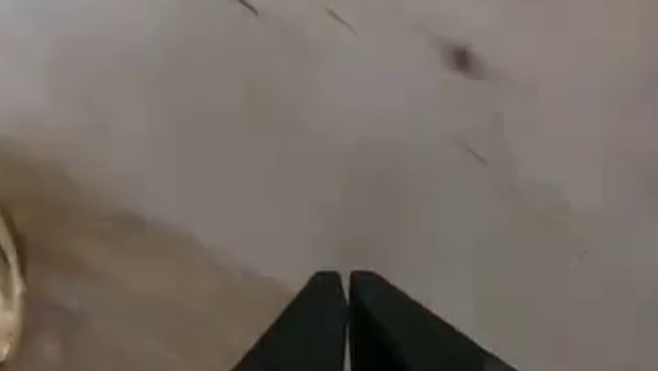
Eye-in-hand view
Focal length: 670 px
Prompt: How far does pixel 181,29 lie from the point of view of this shot?
Response: Depth: 0.103 m.

Prompt: Report the point-to-point distance between pixel 527,3 and pixel 275,119.
Response: I get 0.045 m.

Prompt: Where along the depth axis is pixel 191,154, counting from the camera?
Response: 0.106 m from the camera.

Prompt: What depth does the camera see pixel 527,3 at?
Response: Around 0.111 m.

